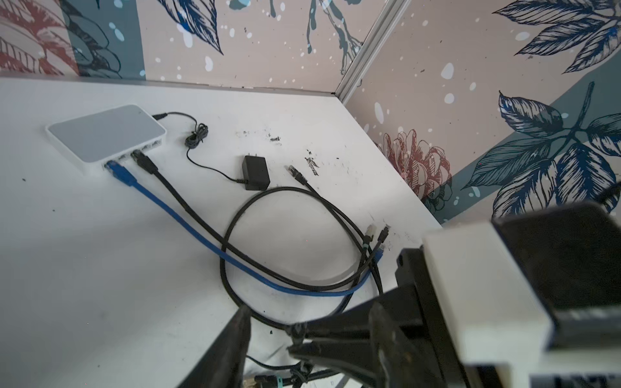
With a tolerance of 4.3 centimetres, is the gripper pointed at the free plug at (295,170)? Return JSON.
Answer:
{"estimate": false}
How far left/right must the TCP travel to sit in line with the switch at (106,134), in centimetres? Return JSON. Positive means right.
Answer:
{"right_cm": -24.9}
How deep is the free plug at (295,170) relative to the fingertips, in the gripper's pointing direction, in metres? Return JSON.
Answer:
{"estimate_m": 0.322}
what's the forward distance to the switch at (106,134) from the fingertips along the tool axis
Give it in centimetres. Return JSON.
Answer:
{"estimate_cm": 21.2}
